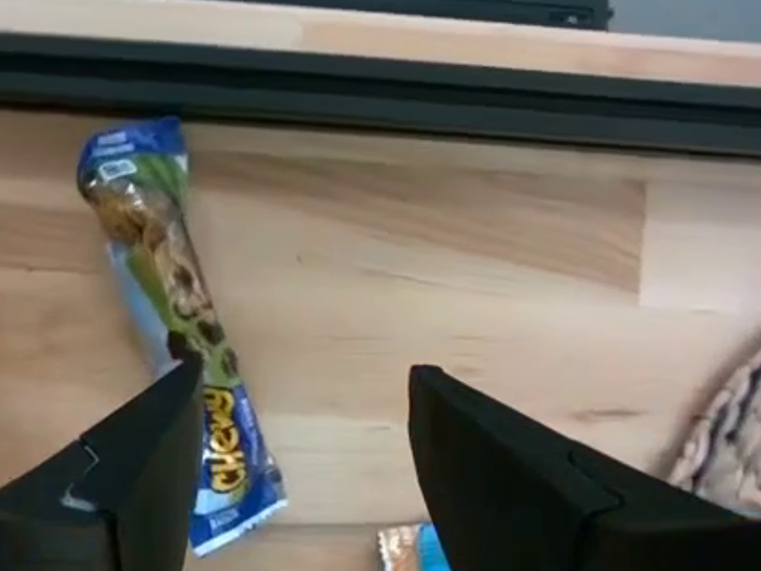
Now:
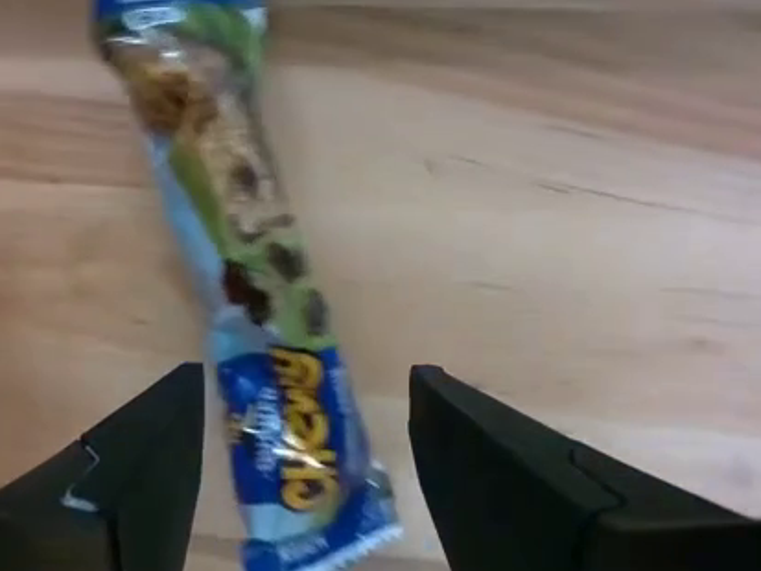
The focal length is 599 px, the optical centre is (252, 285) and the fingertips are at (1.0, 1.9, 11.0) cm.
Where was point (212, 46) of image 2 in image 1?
[159, 190]
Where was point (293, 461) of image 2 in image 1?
[217, 459]
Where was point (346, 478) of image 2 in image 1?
[251, 469]
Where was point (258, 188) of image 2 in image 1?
[193, 286]
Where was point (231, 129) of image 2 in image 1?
[175, 247]
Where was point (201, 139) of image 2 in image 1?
[155, 253]
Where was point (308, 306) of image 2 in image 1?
[226, 359]
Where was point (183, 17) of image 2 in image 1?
[137, 168]
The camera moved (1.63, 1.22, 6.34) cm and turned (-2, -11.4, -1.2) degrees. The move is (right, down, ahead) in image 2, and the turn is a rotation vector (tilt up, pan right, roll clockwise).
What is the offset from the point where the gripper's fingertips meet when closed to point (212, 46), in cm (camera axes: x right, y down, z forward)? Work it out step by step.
Same point in image 1: (159, 190)
Lens distortion: small
Corrected for the turn = (159, 190) rotated by (2, 11.4, 1.2) degrees = (281, 169)
Shift in y = 169 − 46 = 123 px
Pixels from centre = 169 − 285 = -116 px
Depth = (focal length × move down − pixels from centre × move ahead) / shift = (599 × 1.22 − (-116) × 6.34) / 123 = (730.78 − (-735.44)) / 123 = 1466.22 / 123 = 11.9 cm
Right of the camera = (x − centre x) × depth / focal length = (212 − 252) × 11.9 / 599 = -0.8 cm
Down from the camera = (y − centre y) × depth / focal length = (46 − 285) × 11.9 / 599 = -4.7 cm
Offset = (right, down, depth) − fingertips = (-0.8, -4.7, 11.9) − (1.0, 1.9, 11.0) = (-1.8, -6.6, 0.9) cm
Is that point where the fingertips would close? no
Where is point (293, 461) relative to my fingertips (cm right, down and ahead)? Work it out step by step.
Same point in image 1: (217, 459)
Lens distortion: small
Corrected for the turn = (217, 459) rotated by (2, 11.4, 1.2) degrees = (333, 438)
Shift in x = 333 − 293 = 40 px
Pixels from centre = 333 − 252 = 81 px
Depth = (focal length × move right − pixels from centre × move ahead) / shift = (599 × 1.63 − 81 × 6.34) / 40 = (976.37 − 513.54) / 40 = 462.83 / 40 = 11.6 cm
Right of the camera = (x − centre x) × depth / focal length = (293 − 252) × 11.6 / 599 = 0.8 cm
Down from the camera = (y − centre y) × depth / focal length = (461 − 285) × 11.6 / 599 = 3.4 cm
Offset = (right, down, depth) − fingertips = (0.8, 3.4, 11.6) − (1.0, 1.9, 11.0) = (-0.2, 1.5, 0.6) cm
Is that point where the fingertips would close? maybe
